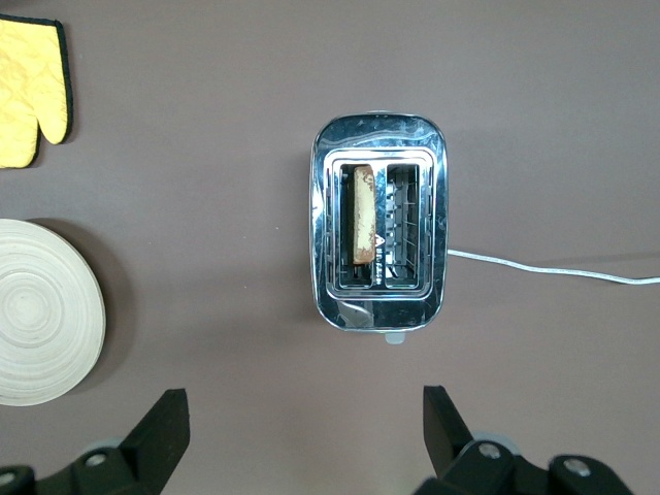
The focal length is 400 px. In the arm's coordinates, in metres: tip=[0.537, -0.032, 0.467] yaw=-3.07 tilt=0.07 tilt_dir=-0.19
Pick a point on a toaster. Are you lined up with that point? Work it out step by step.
Toaster: pixel (380, 231)
Spot straight below the gripper: (338, 275)
Offset right in the picture ≈ 0.047 m
Offset up in the picture ≈ 0.050 m
Picture right, in the arm's axes = (cos(yaw), sin(yaw)) = (cos(-3.07), sin(-3.07)) = (-0.997, -0.072)
Picture up, in the arm's axes = (-sin(yaw), cos(yaw)) = (0.072, -0.997)
Move = offset right × picture right + offset up × picture up = 0.047 × (-0.997, -0.072) + 0.050 × (0.072, -0.997) = (-0.043, -0.053) m
New position = tip + move = (0.537, -0.032) + (-0.043, -0.053) = (0.494, -0.085) m
Distance to move = √((-0.043)² + (-0.053)²) = 0.068 m
Lined up (within 0.02 m)? 0.068 ≥ 0.02, so no
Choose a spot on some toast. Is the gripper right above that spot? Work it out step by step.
Toast: pixel (362, 215)
Spot straight below the gripper: (338, 275)
Offset right in the picture ≈ 0.027 m
Offset up in the picture ≈ 0.069 m
Picture right, in the arm's axes = (cos(yaw), sin(yaw)) = (cos(-3.07), sin(-3.07)) = (-0.997, -0.072)
Picture up, in the arm's axes = (-sin(yaw), cos(yaw)) = (0.072, -0.997)
Move = offset right × picture right + offset up × picture up = 0.027 × (-0.997, -0.072) + 0.069 × (0.072, -0.997) = (-0.022, -0.071) m
New position = tip + move = (0.537, -0.032) + (-0.022, -0.071) = (0.515, -0.103) m
Distance to move = √((-0.022)² + (-0.071)²) = 0.074 m
Lined up (within 0.02 m)? 0.074 ≥ 0.02, so no
